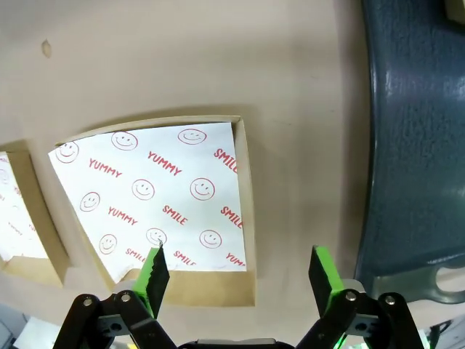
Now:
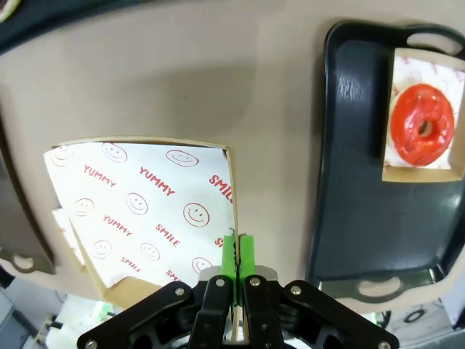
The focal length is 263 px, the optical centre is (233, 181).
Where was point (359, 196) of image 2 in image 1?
[432, 87]
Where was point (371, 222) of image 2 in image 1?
[454, 146]
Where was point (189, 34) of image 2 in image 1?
out of view
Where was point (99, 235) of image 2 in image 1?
moved
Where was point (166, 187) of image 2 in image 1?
moved
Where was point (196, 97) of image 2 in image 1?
out of view
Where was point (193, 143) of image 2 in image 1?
moved
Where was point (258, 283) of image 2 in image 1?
on the gripper
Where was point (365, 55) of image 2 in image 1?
out of view
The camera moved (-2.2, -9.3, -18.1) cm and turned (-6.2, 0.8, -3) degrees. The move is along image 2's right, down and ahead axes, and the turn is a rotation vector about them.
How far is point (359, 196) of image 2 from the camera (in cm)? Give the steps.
Same point in image 1: (432, 87)
Lens distortion: too large to triangulate
Depth: about 31.4 cm
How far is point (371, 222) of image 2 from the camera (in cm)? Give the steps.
Same point in image 1: (454, 146)
Lens distortion: too large to triangulate
Depth: about 33.2 cm
